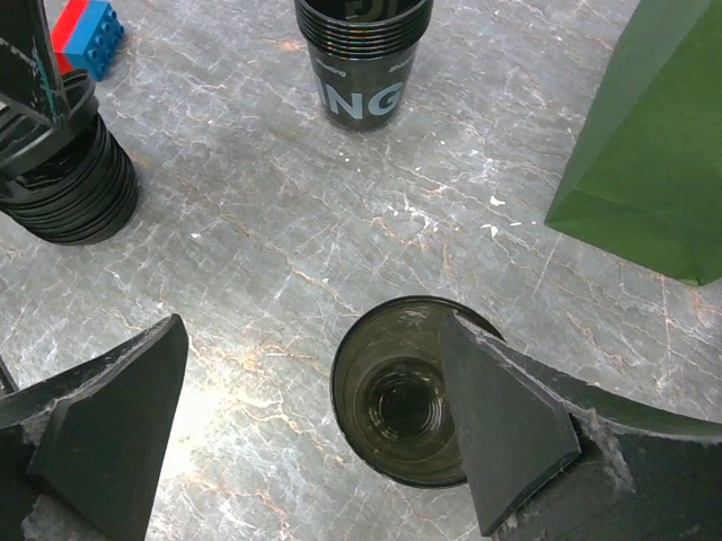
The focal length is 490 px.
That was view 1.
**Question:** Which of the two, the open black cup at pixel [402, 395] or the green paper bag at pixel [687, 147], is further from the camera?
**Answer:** The open black cup.

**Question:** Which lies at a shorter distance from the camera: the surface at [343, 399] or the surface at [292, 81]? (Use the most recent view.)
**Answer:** The surface at [343, 399].

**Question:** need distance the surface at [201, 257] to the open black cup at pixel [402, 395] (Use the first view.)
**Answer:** Approx. 174 millimeters.

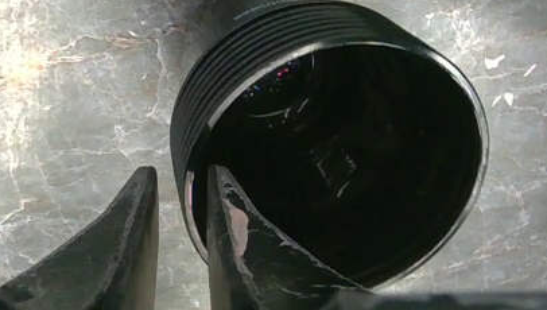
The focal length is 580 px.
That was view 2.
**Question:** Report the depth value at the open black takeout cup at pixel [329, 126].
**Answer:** Approx. 231 millimeters.

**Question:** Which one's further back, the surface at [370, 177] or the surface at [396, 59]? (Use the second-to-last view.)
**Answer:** The surface at [370, 177].

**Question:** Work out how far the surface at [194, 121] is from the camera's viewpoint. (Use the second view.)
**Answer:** Approx. 156 millimeters.

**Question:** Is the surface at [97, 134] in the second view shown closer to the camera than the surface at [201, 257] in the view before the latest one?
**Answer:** Yep.

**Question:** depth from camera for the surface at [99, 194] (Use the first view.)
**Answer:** Approx. 318 millimeters.

